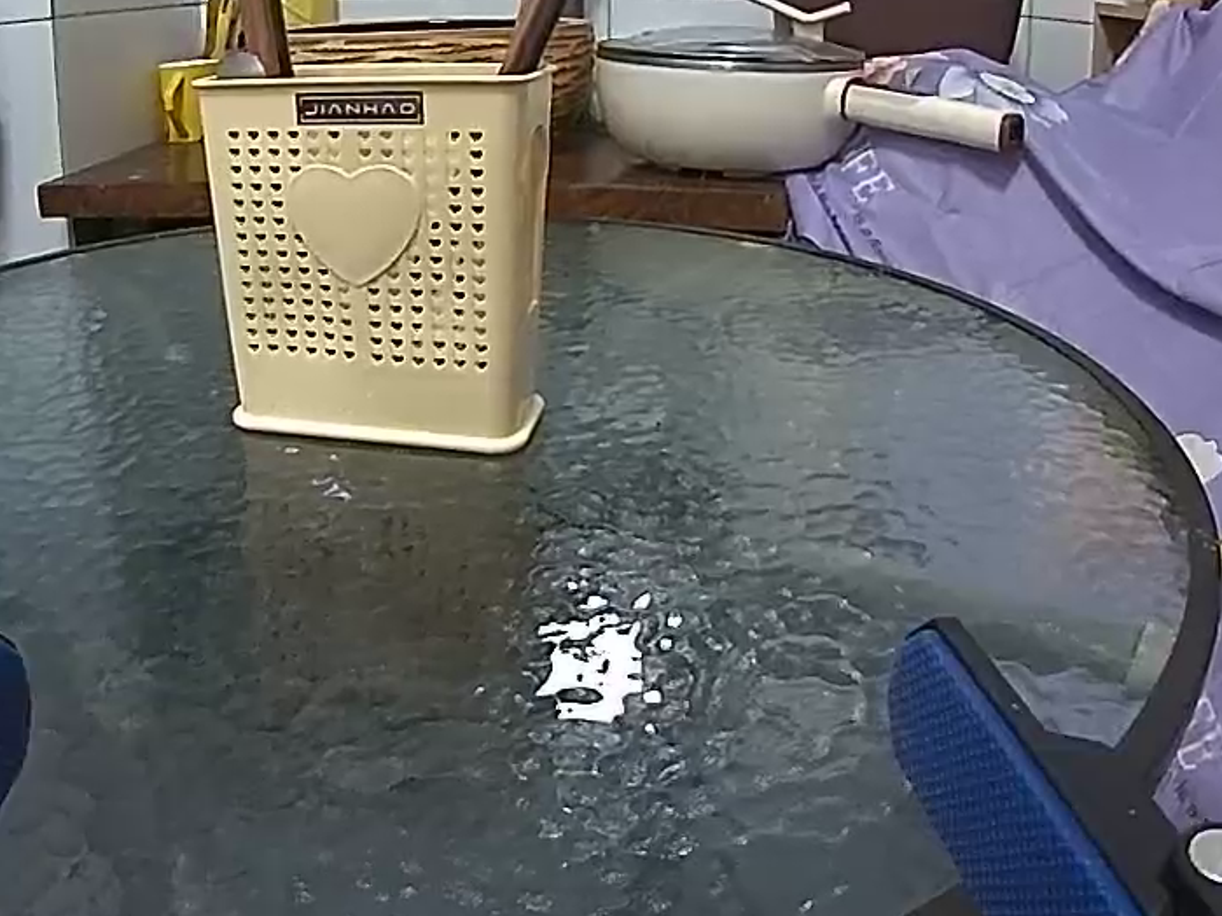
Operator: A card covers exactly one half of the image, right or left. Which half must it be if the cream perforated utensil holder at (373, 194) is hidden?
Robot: left
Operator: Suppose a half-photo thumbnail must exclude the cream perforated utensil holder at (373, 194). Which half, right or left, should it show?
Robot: right
